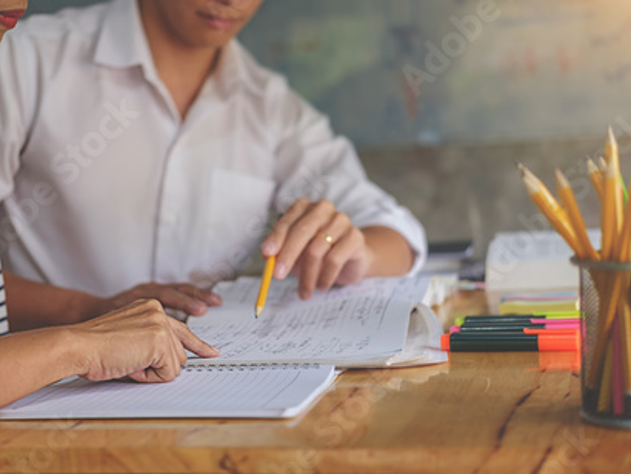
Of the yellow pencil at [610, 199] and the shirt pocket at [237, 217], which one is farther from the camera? shirt pocket
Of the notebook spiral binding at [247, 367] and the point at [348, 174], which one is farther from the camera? point at [348, 174]
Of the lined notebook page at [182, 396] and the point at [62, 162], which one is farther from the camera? point at [62, 162]
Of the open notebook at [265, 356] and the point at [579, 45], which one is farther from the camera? point at [579, 45]
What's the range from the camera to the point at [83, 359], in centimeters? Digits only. 104.2
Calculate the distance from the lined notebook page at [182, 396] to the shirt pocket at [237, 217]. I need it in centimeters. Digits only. 81.2
